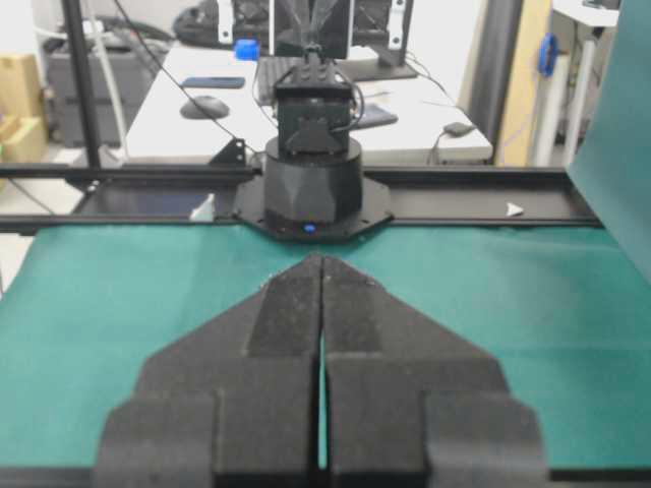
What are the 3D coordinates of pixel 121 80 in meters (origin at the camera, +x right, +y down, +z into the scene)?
(-0.933, -0.807, 3.085)

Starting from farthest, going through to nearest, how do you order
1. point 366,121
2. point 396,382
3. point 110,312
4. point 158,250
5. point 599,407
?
1. point 366,121
2. point 158,250
3. point 110,312
4. point 599,407
5. point 396,382

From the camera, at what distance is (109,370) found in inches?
22.59

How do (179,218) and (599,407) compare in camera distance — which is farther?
(179,218)

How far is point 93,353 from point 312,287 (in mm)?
515

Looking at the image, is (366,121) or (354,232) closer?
(354,232)

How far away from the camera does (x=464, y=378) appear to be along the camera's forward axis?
89 mm

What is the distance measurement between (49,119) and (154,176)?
2790 millimetres

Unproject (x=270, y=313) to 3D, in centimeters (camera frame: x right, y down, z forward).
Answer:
(-0.9, 1.0, 11.3)

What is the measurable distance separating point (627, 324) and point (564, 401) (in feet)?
0.484

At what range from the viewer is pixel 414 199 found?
0.902m

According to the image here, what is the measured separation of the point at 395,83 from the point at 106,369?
104.7 cm

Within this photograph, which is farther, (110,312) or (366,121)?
(366,121)

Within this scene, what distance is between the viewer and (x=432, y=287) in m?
0.709

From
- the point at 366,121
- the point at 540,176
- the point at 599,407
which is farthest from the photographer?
the point at 366,121

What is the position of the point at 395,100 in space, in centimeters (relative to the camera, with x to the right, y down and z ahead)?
(14.9, -31.0, 133.6)

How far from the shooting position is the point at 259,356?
96 mm

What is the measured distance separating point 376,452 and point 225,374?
0.024 m

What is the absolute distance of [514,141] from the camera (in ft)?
6.313

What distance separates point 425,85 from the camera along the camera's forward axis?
4.699 feet

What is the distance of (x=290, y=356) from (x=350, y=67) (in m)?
1.508

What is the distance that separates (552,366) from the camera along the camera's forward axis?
1.968 feet

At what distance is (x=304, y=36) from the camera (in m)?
0.725
